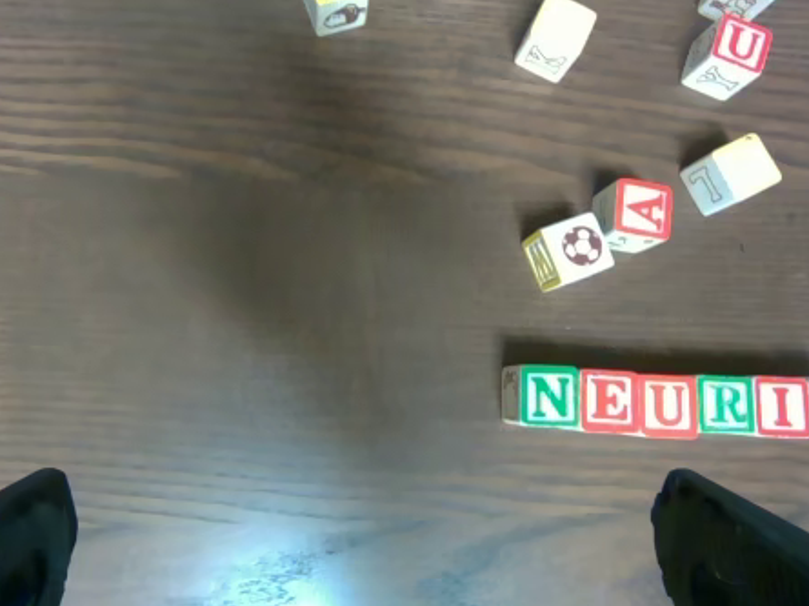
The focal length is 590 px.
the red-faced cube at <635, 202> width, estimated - 1.4 inches
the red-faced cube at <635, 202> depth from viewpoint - 12.0 inches
